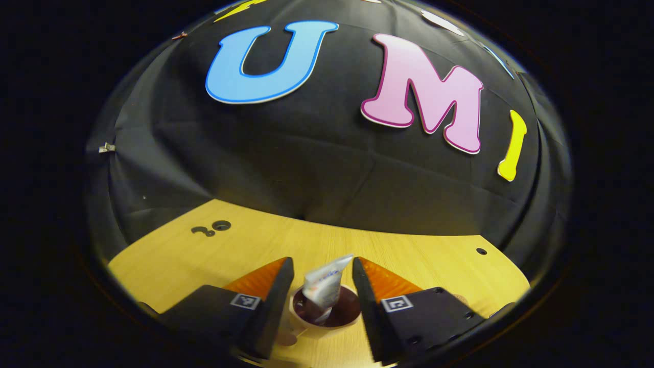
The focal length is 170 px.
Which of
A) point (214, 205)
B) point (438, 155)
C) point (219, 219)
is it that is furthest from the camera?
point (214, 205)

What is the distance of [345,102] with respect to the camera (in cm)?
28.6

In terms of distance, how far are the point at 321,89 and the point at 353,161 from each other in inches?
7.41

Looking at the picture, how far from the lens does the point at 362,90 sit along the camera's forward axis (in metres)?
0.269

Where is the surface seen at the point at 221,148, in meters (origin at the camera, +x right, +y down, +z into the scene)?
(-0.275, -0.115, 0.357)

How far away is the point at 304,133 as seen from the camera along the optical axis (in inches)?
12.76

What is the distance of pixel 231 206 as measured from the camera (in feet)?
1.523

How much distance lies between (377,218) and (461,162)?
288mm

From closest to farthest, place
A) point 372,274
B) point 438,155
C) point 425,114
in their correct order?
1. point 372,274
2. point 425,114
3. point 438,155

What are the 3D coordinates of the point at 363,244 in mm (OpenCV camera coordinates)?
(97, 165, 387)

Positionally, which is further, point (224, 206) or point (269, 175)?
point (224, 206)

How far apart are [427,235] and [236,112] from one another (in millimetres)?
685

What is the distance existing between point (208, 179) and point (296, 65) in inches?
16.98

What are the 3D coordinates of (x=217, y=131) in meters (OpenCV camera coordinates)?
(-0.279, -0.163, 0.334)

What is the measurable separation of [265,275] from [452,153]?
0.439 m

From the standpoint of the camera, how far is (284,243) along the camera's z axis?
1.139 feet

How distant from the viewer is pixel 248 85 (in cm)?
27.1

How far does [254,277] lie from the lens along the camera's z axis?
90 millimetres

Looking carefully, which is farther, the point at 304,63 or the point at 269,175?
the point at 269,175

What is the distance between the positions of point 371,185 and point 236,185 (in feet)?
1.185

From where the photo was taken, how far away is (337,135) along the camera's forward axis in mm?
320

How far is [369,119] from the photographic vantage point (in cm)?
29.5

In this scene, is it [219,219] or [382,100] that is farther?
[219,219]
